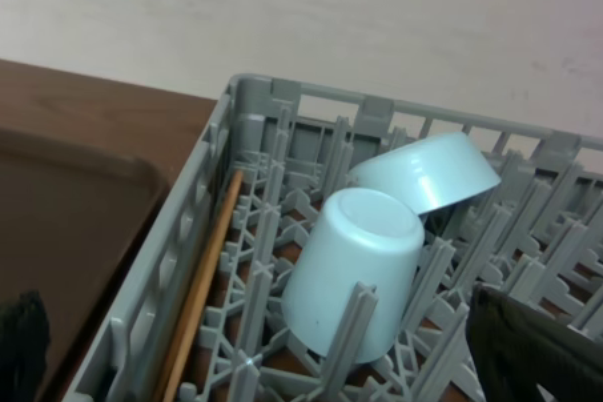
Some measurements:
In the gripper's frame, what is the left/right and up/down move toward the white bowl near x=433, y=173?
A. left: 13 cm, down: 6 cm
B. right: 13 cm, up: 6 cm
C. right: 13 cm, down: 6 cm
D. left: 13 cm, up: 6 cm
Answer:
C
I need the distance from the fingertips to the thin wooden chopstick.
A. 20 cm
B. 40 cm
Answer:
A
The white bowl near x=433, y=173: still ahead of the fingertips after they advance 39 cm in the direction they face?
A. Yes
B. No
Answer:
B
